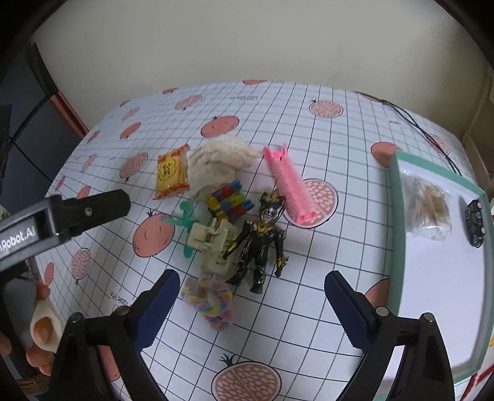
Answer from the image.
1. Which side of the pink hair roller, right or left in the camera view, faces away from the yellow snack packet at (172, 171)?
right
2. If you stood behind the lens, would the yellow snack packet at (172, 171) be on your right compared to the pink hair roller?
no
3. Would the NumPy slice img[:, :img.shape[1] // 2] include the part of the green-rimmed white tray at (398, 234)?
no
